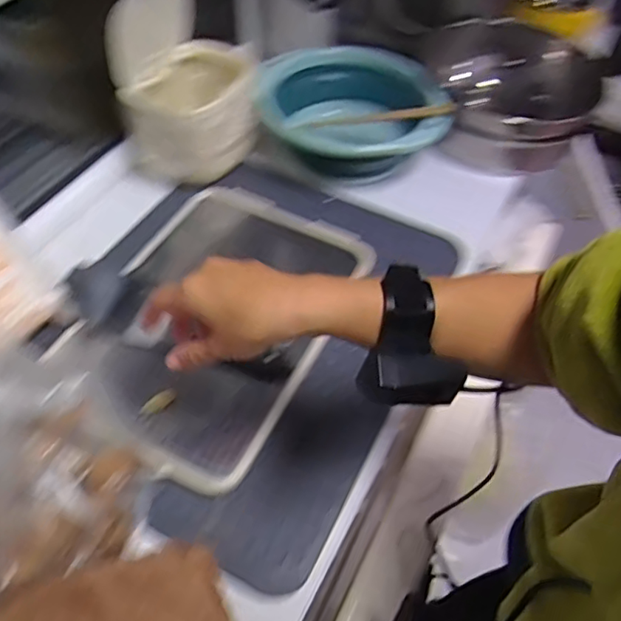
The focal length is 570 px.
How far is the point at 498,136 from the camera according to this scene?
0.771m

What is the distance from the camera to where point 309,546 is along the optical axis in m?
0.494

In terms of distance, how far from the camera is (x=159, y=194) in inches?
29.98

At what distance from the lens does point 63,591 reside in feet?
1.371

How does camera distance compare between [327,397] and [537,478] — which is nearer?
[327,397]

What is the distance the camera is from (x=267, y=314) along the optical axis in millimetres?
372

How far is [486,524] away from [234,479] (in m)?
0.965

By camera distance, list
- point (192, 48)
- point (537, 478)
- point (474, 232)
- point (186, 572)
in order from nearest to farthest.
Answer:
1. point (186, 572)
2. point (192, 48)
3. point (474, 232)
4. point (537, 478)

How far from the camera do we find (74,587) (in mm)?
421

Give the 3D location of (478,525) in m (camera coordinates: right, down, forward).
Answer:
(0.391, 0.499, 1.289)

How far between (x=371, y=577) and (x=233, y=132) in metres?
0.543

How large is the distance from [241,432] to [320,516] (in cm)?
10.7

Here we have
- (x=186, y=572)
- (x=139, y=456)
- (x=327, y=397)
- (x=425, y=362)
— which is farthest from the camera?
(x=327, y=397)

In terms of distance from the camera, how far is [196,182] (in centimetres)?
75.4

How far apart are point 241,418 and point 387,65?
1.847 ft

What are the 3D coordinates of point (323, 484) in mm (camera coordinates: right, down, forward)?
(12, 164, 526)

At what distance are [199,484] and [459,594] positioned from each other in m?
0.277

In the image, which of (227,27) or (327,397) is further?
(227,27)

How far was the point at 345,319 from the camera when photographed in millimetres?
373

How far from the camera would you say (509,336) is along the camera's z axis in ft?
1.249

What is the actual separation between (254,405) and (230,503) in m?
0.092

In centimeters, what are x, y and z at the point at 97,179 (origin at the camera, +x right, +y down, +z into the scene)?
(-27.0, -16.6, 73.0)

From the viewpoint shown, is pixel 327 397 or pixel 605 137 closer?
pixel 327 397
